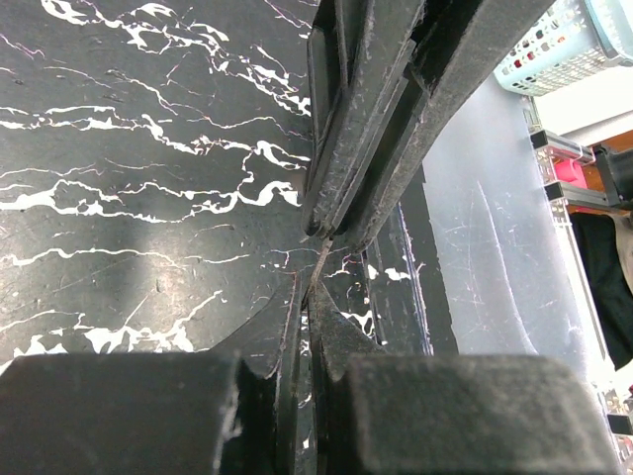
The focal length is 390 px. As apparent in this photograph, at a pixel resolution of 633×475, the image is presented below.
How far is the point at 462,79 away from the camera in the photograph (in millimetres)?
92

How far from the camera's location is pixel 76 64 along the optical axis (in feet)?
0.921

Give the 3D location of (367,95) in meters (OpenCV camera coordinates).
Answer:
(0.014, -0.034, 0.092)

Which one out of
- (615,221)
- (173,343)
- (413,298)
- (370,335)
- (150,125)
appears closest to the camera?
(173,343)

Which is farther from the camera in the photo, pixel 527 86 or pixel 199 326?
pixel 527 86

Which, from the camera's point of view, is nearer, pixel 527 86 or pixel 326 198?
pixel 326 198

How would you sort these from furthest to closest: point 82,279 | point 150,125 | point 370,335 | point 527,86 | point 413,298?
1. point 527,86
2. point 413,298
3. point 370,335
4. point 150,125
5. point 82,279

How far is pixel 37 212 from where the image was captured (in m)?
0.243

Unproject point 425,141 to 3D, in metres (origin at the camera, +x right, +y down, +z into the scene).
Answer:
(0.030, -0.026, 0.100)

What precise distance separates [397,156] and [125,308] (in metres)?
0.226

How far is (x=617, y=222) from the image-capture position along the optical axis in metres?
1.034

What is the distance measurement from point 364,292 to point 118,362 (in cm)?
36.5

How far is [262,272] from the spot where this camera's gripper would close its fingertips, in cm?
18.2

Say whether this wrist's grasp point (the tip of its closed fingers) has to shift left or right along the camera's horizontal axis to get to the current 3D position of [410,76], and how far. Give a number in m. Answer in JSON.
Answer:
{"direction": "right", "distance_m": 0.030}

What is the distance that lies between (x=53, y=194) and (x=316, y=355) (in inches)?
9.76

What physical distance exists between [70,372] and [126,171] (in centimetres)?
28.0

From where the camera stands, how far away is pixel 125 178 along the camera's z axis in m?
0.280

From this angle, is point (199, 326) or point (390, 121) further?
point (199, 326)

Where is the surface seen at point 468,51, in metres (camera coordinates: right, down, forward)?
(0.037, -0.044, 0.089)

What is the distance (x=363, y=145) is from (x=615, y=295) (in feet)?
4.061

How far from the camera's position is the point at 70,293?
9.56 inches

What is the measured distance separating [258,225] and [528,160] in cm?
61.3

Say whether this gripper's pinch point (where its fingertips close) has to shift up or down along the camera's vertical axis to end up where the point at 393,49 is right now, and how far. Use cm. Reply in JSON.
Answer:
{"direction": "up", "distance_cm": 6.3}

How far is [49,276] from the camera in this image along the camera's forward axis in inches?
9.40

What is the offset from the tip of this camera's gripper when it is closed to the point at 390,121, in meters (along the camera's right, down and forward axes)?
(0.025, -0.053, -0.039)

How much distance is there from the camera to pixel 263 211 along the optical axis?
1.128ft

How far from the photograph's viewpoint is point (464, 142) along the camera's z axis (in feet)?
1.947
